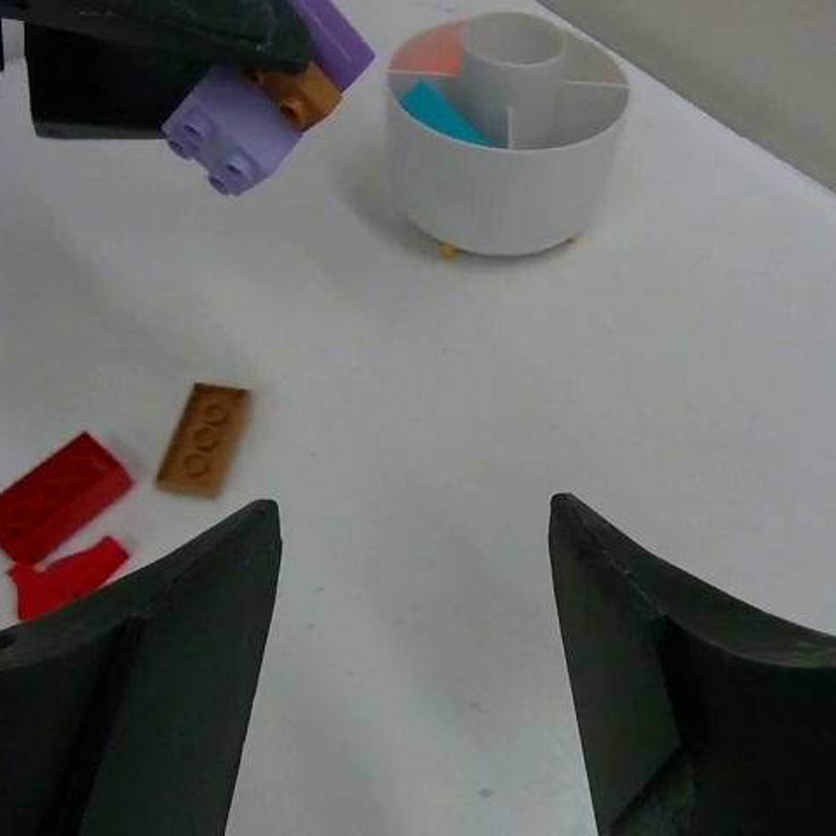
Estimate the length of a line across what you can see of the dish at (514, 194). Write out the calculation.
Physical size ≈ 13.6 cm
Edges: (387, 134), (620, 134)
Size in the image = 620 - 387 = 233 px
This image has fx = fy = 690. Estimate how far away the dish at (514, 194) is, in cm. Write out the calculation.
Distance from the camera = focal length × physical size / size in the image = 690 × 13.6 / 233 = 40.3 cm
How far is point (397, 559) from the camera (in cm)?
34.0
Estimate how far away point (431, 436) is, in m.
0.38
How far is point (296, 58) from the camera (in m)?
0.19
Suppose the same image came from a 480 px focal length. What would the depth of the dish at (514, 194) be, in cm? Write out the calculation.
Distance from the camera = focal length × physical size / size in the image = 480 × 13.6 / 233 = 28.0 cm
